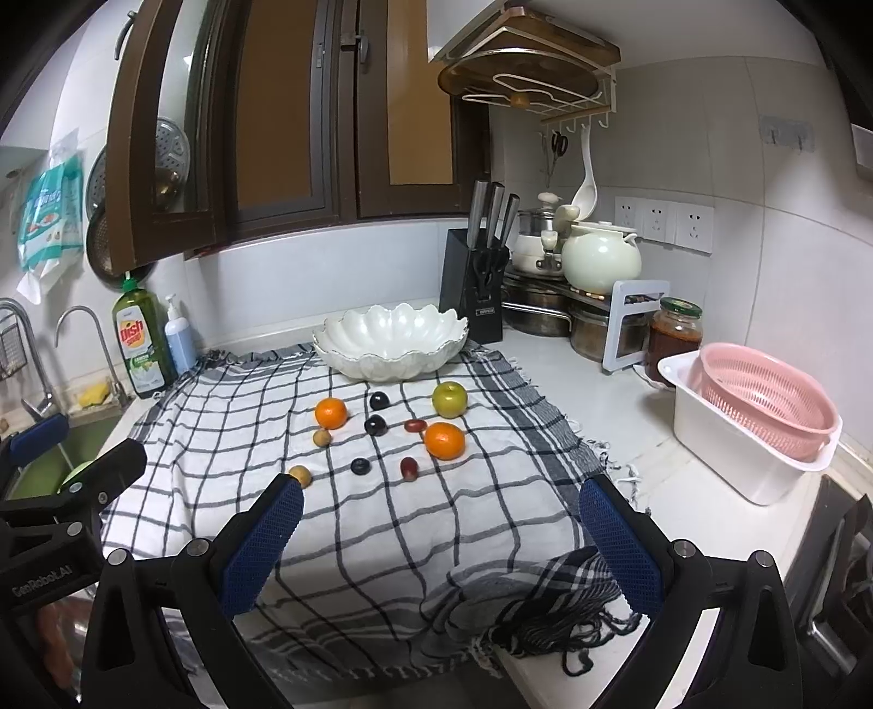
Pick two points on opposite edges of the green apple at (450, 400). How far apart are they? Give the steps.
Actual span ≈ 4.6 cm
Opposite edges: (431, 400), (467, 400)
Span in pixels = 467 − 431 = 36 px
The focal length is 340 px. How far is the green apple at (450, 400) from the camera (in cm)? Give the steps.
Depth = focal length × actual span / span in pixels = 340 × 4.6 / 36 = 43.4 cm
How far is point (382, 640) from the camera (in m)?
0.273
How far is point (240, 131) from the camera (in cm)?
56.5
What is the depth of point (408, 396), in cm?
50.8
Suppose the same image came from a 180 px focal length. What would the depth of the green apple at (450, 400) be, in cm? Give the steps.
Depth = focal length × actual span / span in pixels = 180 × 4.6 / 36 = 23.0 cm
